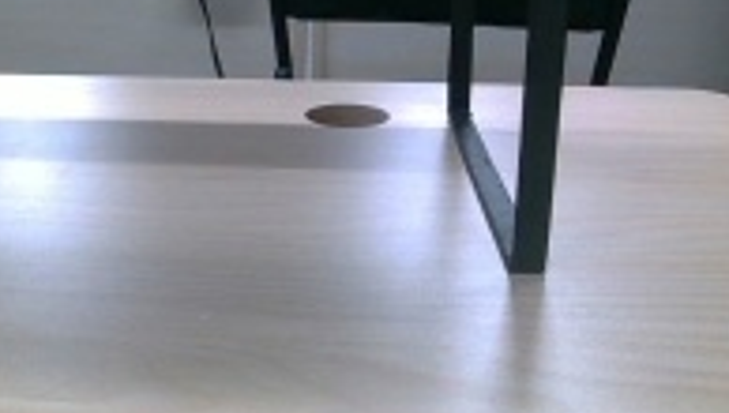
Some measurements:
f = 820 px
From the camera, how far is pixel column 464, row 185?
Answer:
42.1 centimeters
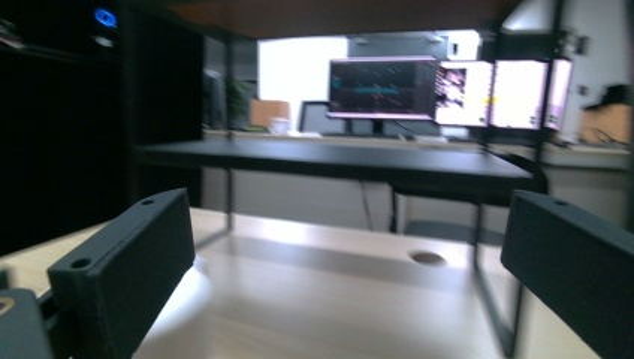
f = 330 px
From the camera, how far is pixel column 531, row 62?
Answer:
157.0 centimeters
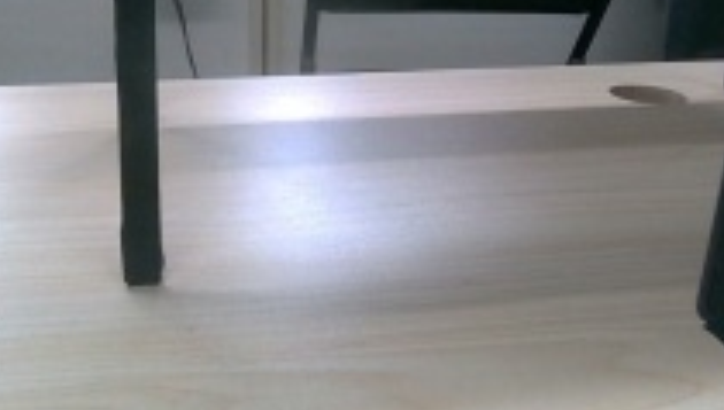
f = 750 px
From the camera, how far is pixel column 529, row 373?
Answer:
24.9 centimeters
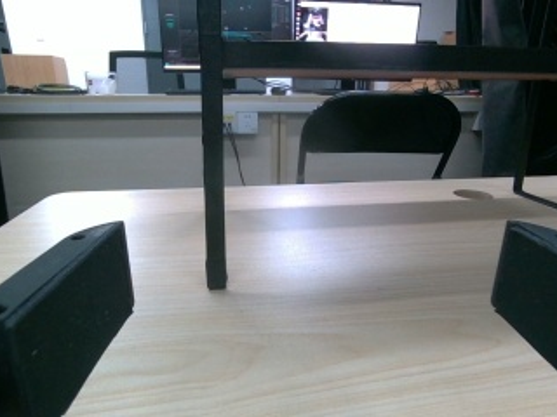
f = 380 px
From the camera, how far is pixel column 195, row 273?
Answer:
30.5 centimeters
